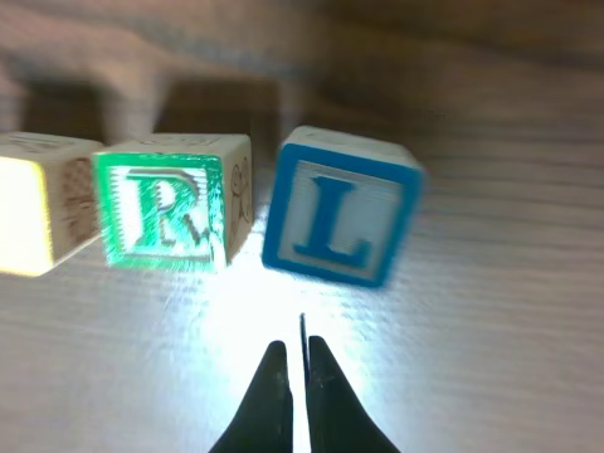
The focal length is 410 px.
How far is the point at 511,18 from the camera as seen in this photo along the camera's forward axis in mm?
100

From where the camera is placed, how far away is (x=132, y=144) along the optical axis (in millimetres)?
98

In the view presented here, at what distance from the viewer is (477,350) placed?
0.131m

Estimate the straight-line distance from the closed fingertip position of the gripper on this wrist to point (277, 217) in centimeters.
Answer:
3.7

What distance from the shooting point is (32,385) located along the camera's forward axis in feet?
0.506

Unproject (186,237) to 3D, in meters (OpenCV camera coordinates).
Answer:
(-0.027, 0.002, 0.093)

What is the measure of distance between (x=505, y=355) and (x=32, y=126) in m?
0.162

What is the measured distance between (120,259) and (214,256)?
0.024 metres

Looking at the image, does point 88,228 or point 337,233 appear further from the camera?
point 88,228

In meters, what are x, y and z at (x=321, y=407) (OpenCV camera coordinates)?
(0.003, 0.028, 0.064)

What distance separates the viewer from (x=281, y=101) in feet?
0.363

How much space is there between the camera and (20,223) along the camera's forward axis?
0.314 feet

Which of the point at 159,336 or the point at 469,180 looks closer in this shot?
the point at 469,180

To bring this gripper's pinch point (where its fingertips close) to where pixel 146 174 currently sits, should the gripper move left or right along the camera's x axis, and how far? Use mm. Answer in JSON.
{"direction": "left", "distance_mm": 31}

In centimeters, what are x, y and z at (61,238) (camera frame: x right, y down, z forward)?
(-6.2, 0.3, 10.1)

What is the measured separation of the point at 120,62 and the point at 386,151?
0.077 m

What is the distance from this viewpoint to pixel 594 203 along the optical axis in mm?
113

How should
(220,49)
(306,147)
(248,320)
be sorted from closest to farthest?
(306,147) → (220,49) → (248,320)

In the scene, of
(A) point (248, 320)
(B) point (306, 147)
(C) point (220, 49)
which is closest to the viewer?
(B) point (306, 147)

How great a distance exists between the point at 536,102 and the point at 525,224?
33 mm

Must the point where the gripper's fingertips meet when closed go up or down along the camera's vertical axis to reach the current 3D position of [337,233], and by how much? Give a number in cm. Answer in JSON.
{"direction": "up", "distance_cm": 3.3}

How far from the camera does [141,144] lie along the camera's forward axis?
0.099 m

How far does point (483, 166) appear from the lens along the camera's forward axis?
112 mm

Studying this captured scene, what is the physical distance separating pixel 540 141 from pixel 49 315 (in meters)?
0.166

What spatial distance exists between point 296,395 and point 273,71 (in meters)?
0.107

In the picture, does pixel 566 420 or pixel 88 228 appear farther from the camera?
pixel 566 420

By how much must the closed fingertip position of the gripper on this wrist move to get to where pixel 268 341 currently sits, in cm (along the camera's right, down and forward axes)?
(-0.7, 0.4, 4.3)
